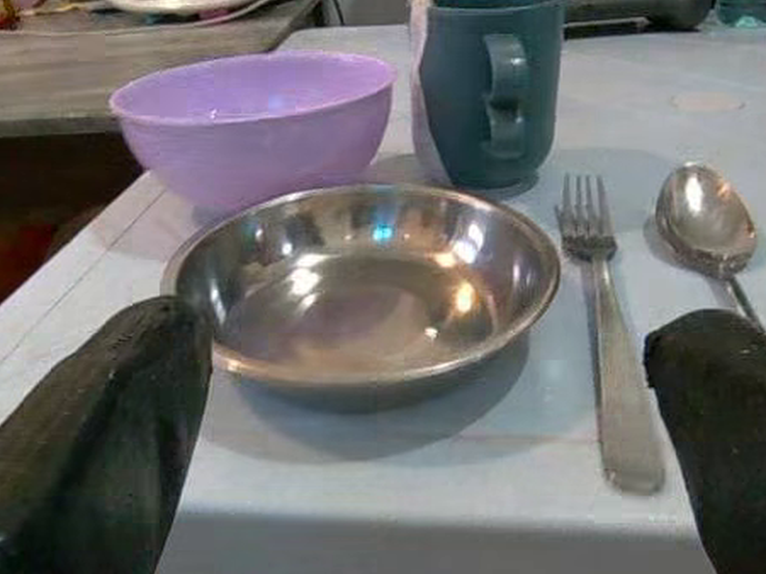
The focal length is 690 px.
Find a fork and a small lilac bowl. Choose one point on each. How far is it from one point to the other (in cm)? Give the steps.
Fork: pixel (627, 440), depth ≈ 20.3 cm
Small lilac bowl: pixel (235, 131), depth ≈ 28.6 cm
Difference in the image plane ≈ 17.3 cm
Depth difference = 28.6 - 20.3 = 8.3 cm
Total distance = √(difference in the image plane² + depth difference²) = √(17.3² + 8.3²) = 19.2 cm
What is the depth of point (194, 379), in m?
0.094
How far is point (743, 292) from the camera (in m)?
0.267
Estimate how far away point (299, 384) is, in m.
0.199
